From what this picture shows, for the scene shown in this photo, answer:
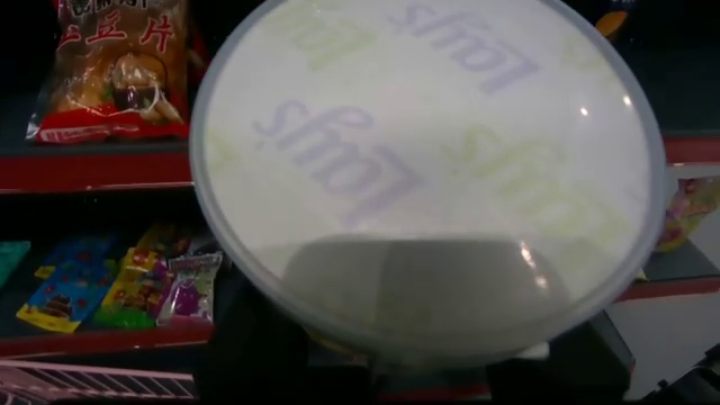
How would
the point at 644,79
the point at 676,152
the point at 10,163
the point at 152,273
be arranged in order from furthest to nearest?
the point at 152,273 → the point at 644,79 → the point at 676,152 → the point at 10,163

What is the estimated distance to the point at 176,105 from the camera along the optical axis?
0.428 metres

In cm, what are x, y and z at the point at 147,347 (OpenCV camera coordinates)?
(-39.7, 26.1, 67.8)

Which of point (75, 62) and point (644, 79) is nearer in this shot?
point (75, 62)

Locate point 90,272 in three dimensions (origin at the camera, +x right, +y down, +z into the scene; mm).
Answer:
(-537, 131, 722)

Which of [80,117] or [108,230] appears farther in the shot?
[108,230]

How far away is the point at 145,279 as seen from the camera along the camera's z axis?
72.1 centimetres

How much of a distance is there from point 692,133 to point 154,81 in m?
0.693

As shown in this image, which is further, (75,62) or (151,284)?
(151,284)

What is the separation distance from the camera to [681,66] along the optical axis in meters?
0.651

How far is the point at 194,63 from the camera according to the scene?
1.737 ft

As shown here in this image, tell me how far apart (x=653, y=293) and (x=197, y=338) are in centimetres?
97.7

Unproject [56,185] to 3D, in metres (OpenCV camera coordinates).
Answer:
(-0.341, -0.025, 0.407)

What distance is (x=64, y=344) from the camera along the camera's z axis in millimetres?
657

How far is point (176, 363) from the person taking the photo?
67.1cm

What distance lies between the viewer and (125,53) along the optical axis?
417 millimetres

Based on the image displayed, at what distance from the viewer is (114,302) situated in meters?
0.684

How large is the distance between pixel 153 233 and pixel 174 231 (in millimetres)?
43

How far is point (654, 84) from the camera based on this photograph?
591mm

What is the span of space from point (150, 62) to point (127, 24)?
5.8 centimetres

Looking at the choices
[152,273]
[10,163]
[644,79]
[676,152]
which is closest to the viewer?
[10,163]

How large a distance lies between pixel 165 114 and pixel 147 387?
1.100 ft

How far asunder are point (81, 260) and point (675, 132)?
3.427 ft
